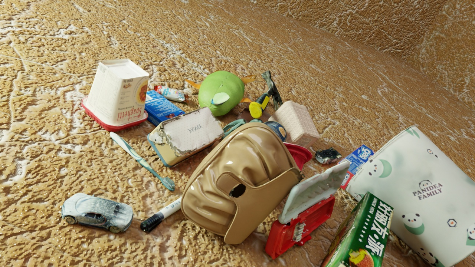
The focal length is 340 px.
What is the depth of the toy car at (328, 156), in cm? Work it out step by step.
Opposite edges: (316, 159), (340, 153)
Real size: about 7.0 cm
Size in the image = sqrt((340 - 316)^2 + (159 - 153)^2) = 25 px
Depth = focal length * real size / size in the image = 340 * 7.0 / 25 = 95.2 cm
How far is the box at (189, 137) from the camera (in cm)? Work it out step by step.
Opposite edges: (154, 150), (215, 117)
Real size: about 15.0 cm
Size in the image = sqrt((215 - 154)^2 + (150 - 117)^2) = 69 px
Depth = focal length * real size / size in the image = 340 * 15.0 / 69 = 73.9 cm
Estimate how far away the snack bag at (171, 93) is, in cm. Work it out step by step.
Opposite edges: (154, 89), (188, 99)
Real size: about 9.5 cm
Size in the image = sqrt((188 - 154)^2 + (99 - 89)^2) = 35 px
Depth = focal length * real size / size in the image = 340 * 9.5 / 35 = 92.3 cm
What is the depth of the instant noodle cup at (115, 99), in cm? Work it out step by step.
Opposite edges: (114, 59), (114, 131)
Real size: about 15.5 cm
Size in the image = 131 - 59 = 72 px
Depth = focal length * real size / size in the image = 340 * 15.5 / 72 = 73.2 cm
